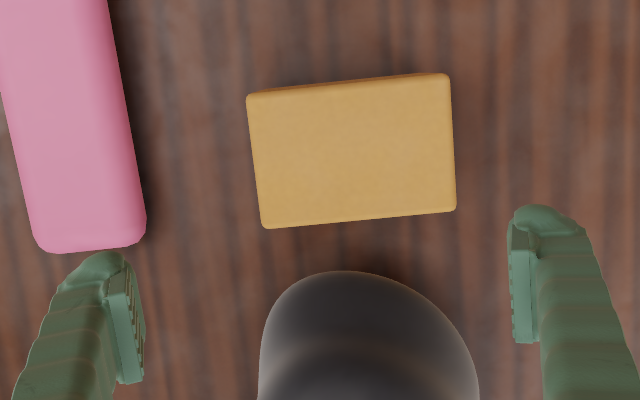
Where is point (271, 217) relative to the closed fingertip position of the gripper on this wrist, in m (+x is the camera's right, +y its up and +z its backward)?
(-0.033, 0.019, -0.155)

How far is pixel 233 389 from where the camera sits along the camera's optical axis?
1.718ft

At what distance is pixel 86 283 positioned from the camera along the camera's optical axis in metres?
0.208

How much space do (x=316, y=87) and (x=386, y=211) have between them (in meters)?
0.092

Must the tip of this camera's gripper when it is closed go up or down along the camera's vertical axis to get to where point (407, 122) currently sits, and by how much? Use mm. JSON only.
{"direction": "up", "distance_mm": 79}

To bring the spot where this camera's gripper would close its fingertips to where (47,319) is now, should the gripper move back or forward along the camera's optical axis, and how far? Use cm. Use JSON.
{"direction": "back", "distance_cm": 5.2}

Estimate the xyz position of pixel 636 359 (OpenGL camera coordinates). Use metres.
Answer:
(0.275, -0.139, -0.513)

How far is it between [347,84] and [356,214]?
0.084m

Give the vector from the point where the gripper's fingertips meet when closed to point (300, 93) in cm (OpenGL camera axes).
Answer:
(-1.3, 9.7, -13.8)

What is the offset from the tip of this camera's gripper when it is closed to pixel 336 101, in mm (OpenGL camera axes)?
(9, 92, -139)

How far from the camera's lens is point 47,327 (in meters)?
0.175

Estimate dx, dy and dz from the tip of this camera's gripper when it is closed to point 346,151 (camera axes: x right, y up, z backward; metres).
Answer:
(0.016, 0.061, -0.145)

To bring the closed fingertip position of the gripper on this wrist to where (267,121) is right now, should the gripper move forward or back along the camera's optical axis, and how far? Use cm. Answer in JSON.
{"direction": "forward", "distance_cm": 14.2}

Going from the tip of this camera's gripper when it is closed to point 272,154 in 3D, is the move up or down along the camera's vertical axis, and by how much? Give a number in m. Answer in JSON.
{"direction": "up", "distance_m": 0.059}

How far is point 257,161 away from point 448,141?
0.123 meters

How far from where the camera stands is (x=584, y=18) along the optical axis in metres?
0.453

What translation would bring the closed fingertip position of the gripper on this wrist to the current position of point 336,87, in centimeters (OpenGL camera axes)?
(0.9, 10.1, -13.8)

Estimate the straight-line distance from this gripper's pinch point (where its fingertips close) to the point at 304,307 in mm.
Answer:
198

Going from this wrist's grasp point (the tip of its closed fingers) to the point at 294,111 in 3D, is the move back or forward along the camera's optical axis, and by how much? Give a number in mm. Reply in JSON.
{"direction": "forward", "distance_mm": 140}

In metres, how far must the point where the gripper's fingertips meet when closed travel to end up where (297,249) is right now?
0.264
